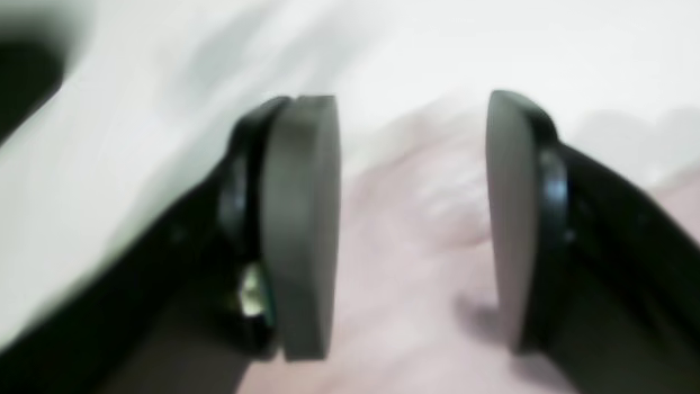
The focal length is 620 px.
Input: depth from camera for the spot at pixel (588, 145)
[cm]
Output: about 27.0 cm
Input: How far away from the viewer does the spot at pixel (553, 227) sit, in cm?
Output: about 8.3 cm
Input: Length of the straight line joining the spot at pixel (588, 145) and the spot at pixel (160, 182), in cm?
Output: about 25.0 cm
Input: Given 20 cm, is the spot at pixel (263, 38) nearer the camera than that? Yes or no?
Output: no
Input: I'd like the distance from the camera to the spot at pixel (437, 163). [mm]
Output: about 301 mm
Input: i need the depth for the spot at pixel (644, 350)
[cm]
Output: about 6.9 cm
